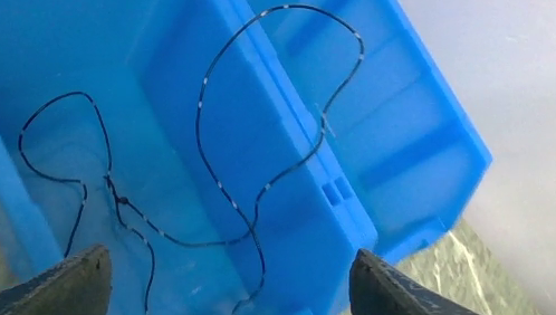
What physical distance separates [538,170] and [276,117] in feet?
1.08

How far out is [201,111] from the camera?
0.31m

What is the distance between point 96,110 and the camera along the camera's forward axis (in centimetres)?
32.1

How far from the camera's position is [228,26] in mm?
266

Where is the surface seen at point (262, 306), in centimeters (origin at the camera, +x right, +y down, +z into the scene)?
(-1.0, 10.0, 31.7)

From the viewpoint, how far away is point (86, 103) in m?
0.32

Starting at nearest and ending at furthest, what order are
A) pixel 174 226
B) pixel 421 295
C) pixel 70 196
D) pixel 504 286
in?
pixel 421 295 < pixel 70 196 < pixel 174 226 < pixel 504 286

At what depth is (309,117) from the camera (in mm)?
268

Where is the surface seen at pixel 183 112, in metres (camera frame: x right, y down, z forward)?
(-0.063, -0.030, 0.321)

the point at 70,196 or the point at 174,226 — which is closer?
the point at 70,196

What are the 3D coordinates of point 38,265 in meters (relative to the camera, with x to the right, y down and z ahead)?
(-0.086, 0.038, 0.164)

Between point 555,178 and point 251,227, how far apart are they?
32.5 cm

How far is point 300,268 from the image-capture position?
0.918 ft

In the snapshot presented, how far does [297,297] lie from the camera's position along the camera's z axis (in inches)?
11.41

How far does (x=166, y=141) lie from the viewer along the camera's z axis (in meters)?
0.34

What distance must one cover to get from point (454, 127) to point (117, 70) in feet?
0.80

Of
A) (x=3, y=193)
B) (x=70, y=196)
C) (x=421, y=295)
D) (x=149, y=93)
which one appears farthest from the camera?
(x=149, y=93)

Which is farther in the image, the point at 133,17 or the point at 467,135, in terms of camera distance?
the point at 467,135

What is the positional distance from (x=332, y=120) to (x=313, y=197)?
18.8 cm

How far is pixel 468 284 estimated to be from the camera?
45.8cm

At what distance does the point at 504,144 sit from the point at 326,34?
0.21 meters

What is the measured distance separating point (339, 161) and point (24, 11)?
27.1cm

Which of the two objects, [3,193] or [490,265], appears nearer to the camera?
[3,193]
